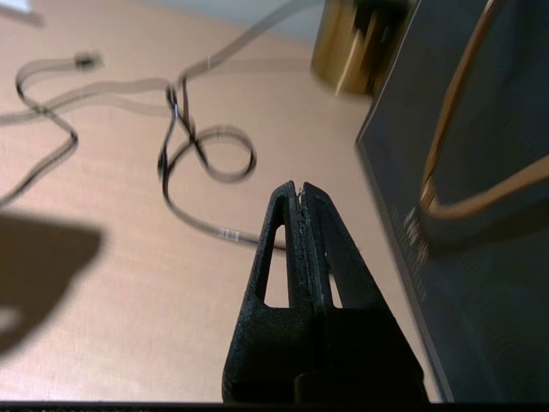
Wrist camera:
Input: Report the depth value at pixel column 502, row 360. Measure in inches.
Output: 8.5 in
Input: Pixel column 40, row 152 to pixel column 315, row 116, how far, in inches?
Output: 11.4 in
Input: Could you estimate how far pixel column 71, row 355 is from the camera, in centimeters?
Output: 23.6 cm
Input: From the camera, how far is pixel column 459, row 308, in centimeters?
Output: 25.2 cm
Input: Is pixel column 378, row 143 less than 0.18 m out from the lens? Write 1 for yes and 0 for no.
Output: 0
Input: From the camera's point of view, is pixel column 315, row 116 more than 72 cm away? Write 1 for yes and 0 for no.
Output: 0
